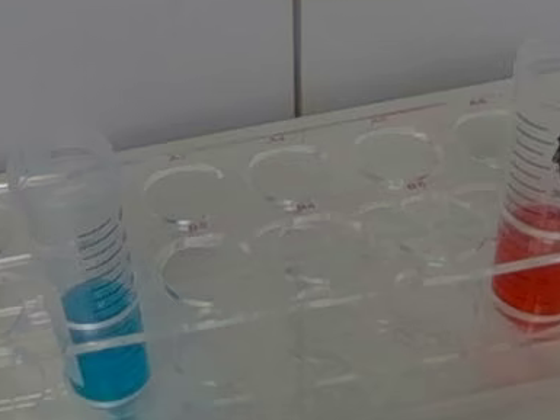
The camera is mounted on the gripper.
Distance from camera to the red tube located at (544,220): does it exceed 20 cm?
yes
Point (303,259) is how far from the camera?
approx. 39.1 cm
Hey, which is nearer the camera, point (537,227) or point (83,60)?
point (537,227)
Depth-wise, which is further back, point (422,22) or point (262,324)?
point (422,22)
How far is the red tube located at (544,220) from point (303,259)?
approx. 10.9 cm
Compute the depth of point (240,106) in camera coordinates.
approx. 47.3 cm
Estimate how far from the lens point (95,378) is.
approx. 30.4 cm
